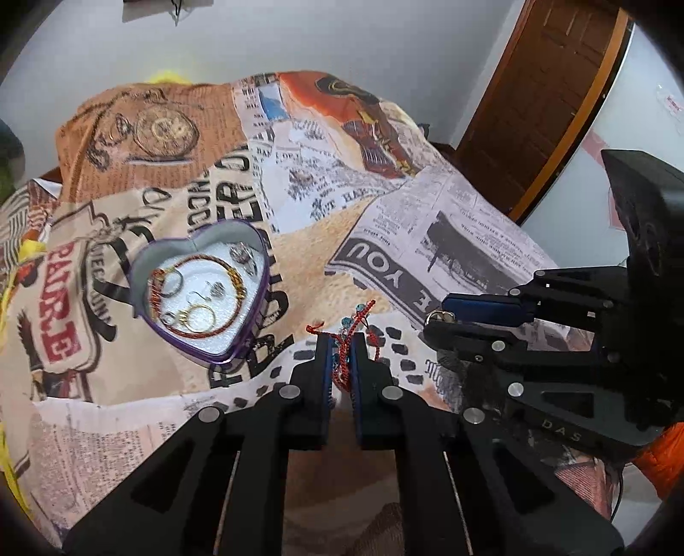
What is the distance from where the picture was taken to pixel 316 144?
335 mm

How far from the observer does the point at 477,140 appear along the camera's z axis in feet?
5.427

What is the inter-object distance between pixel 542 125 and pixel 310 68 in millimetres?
1483

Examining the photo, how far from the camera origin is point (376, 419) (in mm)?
71

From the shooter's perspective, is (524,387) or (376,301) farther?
(376,301)

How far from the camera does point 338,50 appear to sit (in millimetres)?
979

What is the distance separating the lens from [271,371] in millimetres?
144

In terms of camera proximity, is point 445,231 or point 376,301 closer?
point 376,301

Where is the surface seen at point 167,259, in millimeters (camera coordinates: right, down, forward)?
(-126, -12, 158)

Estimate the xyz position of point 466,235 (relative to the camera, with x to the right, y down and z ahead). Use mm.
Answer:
(130, -42, 254)

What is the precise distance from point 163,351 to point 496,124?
2152 mm

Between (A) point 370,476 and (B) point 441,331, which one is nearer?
(A) point 370,476

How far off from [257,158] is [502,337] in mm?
296

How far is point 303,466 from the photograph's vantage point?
0.309ft

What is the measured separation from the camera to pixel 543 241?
939mm

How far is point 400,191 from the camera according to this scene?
0.276 meters

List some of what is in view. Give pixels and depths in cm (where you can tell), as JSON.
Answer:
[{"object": "purple heart-shaped tin", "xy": [226, 341], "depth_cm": 13.2}, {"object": "red-gold bracelet", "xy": [195, 334]}, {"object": "gold ring", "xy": [443, 317]}, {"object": "wooden door", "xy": [547, 86]}]

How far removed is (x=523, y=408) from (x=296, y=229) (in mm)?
205
